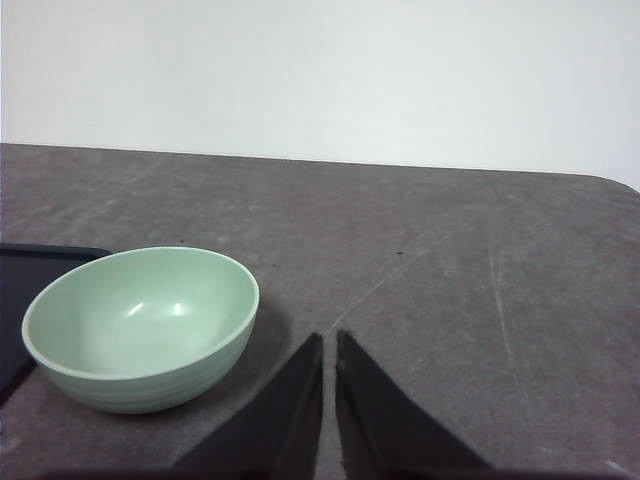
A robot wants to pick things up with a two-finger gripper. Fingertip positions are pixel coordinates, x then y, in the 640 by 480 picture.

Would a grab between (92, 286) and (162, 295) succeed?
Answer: No

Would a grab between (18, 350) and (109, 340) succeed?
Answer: Yes

